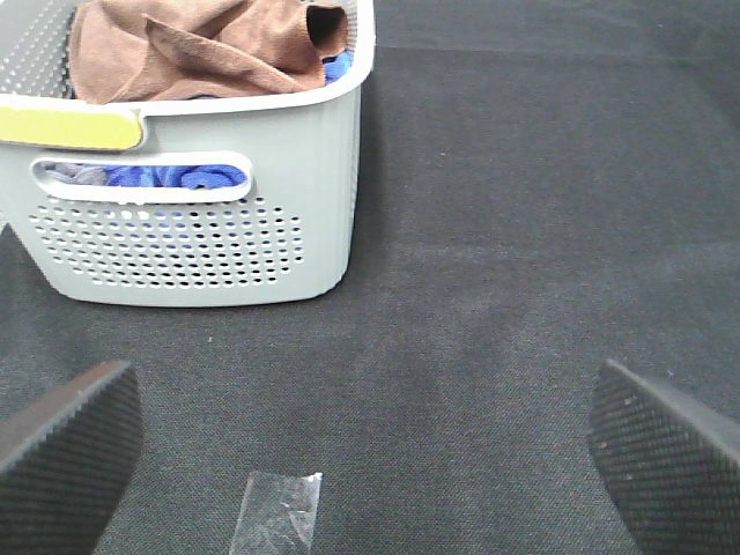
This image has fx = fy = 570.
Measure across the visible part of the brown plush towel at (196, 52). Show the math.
Physical size ~ 23.6 cm
Edge pixels: (68, 52), (341, 52)
Size in pixels = 341 - 68 = 273 px
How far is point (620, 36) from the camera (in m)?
0.727
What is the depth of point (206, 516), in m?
0.337
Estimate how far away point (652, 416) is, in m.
0.100
